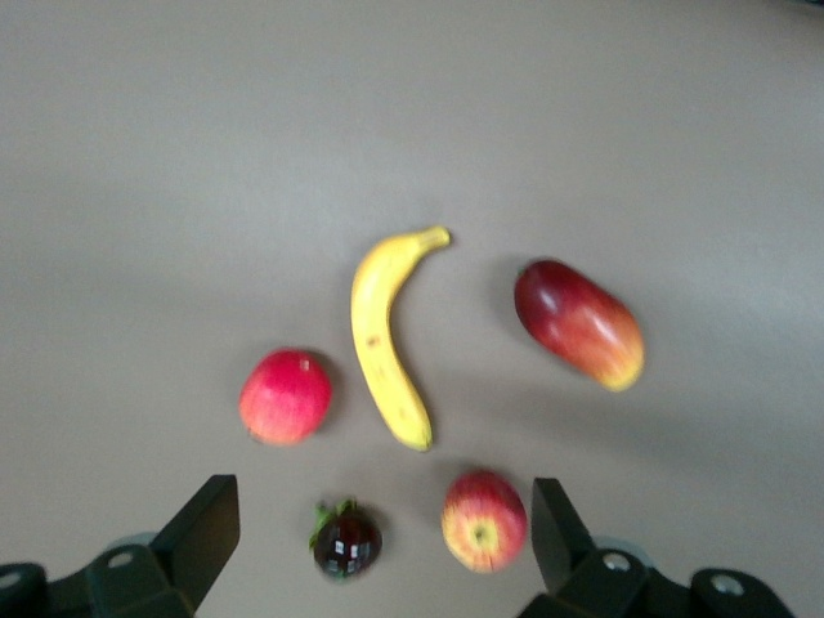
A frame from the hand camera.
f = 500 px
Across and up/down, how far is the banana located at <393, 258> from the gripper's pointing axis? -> 0.9 centimeters left and 8.6 centimeters up
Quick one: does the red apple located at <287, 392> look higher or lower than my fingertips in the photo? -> higher
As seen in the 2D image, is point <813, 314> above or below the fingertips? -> above
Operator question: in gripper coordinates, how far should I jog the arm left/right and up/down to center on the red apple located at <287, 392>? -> 9.4 centimeters left and 2.1 centimeters down
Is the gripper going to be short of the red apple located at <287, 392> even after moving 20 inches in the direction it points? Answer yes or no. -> no
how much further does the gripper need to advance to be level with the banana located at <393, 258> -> roughly 25.3 centimeters
